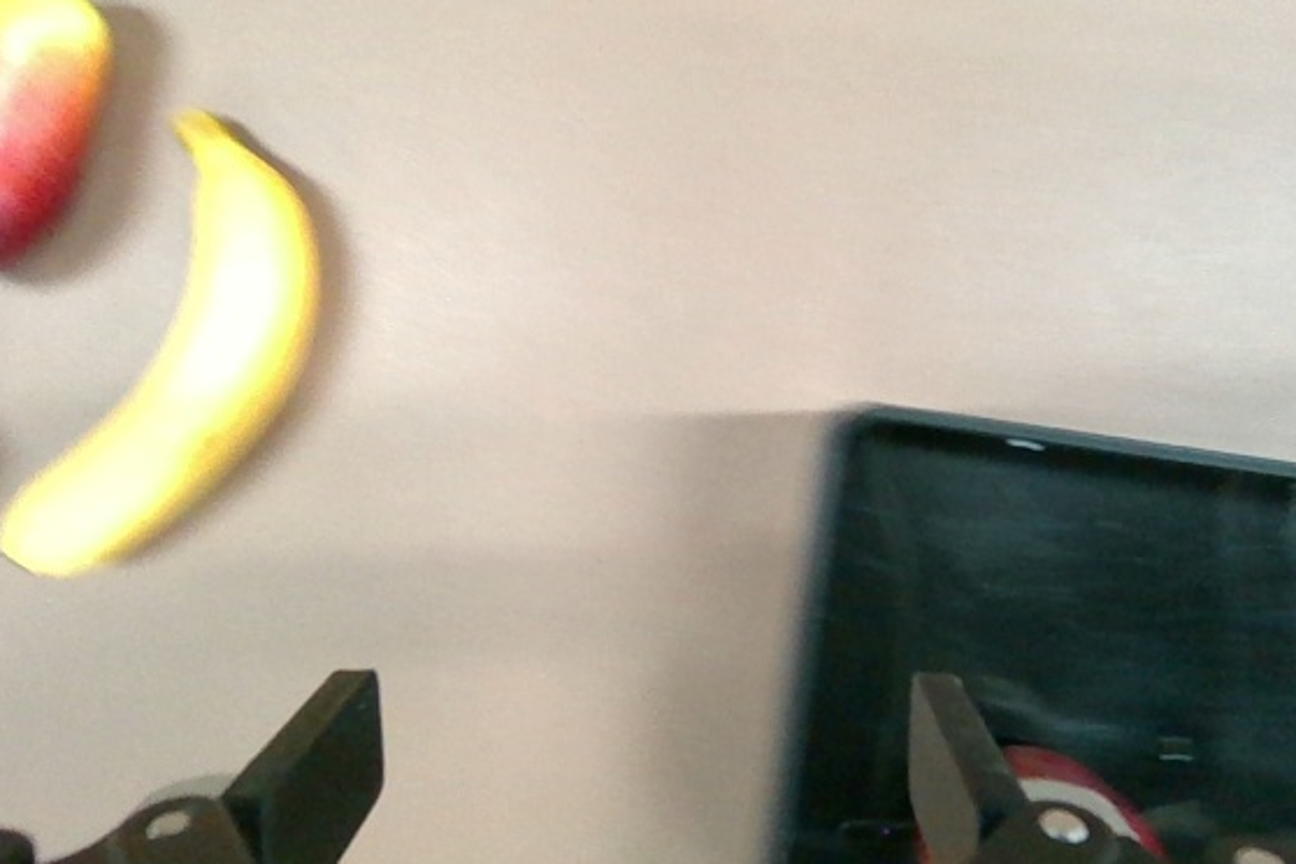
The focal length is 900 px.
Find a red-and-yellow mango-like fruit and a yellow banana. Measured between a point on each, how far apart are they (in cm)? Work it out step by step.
Red-and-yellow mango-like fruit: pixel (10, 105), depth ≈ 31.5 cm
Yellow banana: pixel (184, 384), depth ≈ 32.4 cm
Offset across the image ≈ 11.3 cm
Depth offset = 32.4 - 31.5 = 0.9 cm
Total distance = sqrt(offset across the image^2 + depth offset^2) = sqrt(11.3^2 + 0.9^2) = 11.3 cm
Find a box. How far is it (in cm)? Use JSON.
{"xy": [1113, 474], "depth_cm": 33.7}
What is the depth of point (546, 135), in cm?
34.7
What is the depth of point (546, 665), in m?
0.360
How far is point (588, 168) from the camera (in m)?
0.347
